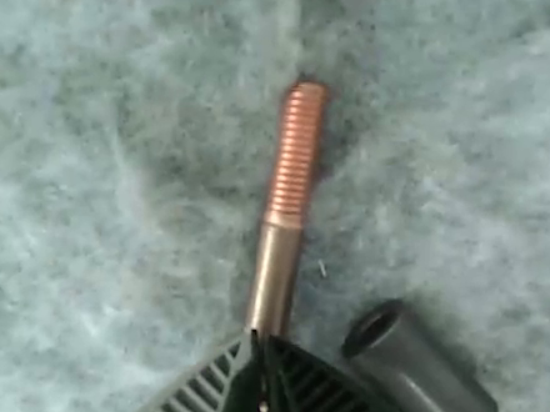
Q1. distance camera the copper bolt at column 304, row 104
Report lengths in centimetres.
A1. approx. 11.3cm

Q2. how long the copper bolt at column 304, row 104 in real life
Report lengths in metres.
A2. approx. 0.054m

